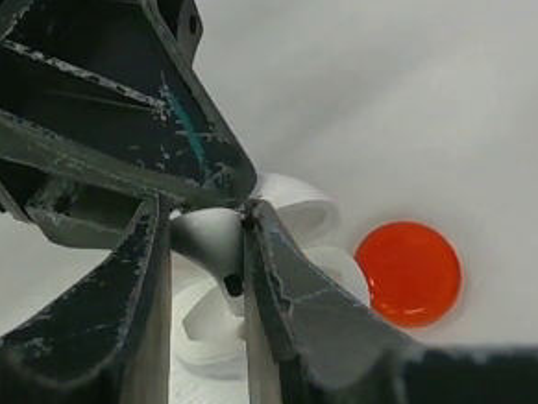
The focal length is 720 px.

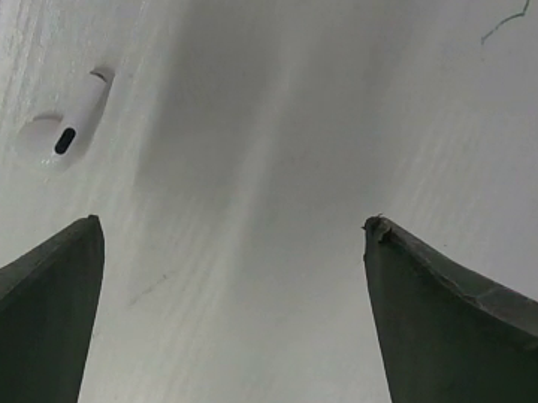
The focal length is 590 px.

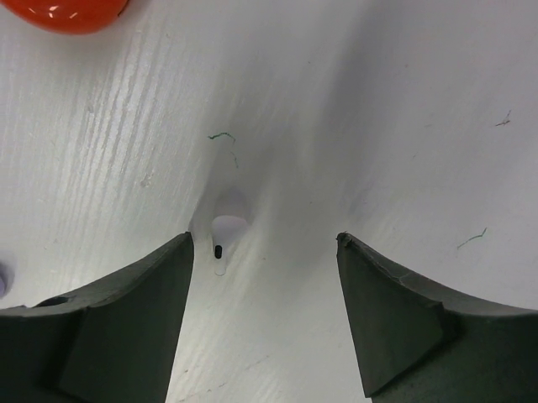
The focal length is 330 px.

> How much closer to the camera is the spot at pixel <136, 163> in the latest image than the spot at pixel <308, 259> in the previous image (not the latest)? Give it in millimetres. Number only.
53
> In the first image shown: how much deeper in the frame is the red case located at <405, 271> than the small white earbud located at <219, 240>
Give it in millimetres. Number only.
190
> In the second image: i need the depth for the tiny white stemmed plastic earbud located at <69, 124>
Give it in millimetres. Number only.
162
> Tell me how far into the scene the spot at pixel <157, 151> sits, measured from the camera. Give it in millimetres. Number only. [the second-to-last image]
170
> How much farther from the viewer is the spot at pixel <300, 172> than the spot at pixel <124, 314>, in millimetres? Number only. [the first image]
295
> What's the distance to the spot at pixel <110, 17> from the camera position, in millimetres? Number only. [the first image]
199
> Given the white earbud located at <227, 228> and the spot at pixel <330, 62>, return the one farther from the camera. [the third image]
white earbud located at <227, 228>
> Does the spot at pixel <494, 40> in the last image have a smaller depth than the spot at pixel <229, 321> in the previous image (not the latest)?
Yes
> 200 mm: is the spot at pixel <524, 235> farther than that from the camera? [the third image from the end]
Yes
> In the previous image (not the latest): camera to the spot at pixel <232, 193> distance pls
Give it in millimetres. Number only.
179
